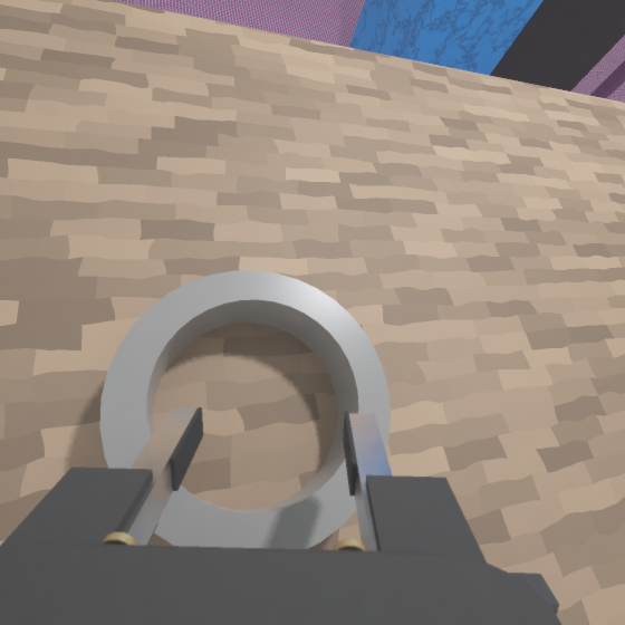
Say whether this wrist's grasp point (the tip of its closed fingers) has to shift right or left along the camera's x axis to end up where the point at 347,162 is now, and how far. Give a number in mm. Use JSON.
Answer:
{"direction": "right", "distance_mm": 34}

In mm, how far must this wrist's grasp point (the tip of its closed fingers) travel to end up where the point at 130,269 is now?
101

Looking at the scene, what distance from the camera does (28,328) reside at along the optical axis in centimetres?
14.5

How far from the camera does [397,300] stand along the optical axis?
201 millimetres

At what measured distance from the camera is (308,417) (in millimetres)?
162

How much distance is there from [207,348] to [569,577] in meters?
0.188

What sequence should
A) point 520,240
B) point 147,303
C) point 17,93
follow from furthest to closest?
point 520,240
point 17,93
point 147,303

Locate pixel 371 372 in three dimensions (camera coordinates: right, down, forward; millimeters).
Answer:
(24, 24, 152)

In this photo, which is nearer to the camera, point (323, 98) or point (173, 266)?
point (173, 266)

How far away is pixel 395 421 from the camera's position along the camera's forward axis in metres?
0.172

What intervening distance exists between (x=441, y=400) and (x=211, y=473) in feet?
0.363

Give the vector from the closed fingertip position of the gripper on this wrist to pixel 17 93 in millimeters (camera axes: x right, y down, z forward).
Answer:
(-135, -143, 72)

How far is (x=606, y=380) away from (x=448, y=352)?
106 mm

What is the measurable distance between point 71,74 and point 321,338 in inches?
7.75

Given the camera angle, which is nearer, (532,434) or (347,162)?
(532,434)

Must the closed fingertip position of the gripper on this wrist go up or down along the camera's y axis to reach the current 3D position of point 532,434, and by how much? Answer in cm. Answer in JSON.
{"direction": "down", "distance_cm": 2.8}

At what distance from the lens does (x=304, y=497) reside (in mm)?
130

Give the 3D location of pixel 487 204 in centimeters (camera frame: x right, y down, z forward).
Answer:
(11.9, -7.3, 25.7)

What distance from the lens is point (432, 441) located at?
0.173 m

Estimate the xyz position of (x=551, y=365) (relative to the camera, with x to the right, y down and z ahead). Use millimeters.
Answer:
(136, 30, 213)

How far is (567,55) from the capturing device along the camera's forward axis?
1406 mm

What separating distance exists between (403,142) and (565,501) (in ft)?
0.753

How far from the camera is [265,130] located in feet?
0.741

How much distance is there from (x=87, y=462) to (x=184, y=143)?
0.531 feet

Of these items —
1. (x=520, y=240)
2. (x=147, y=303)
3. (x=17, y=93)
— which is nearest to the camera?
(x=147, y=303)

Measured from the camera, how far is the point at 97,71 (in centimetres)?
20.8

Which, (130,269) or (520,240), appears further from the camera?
(520,240)
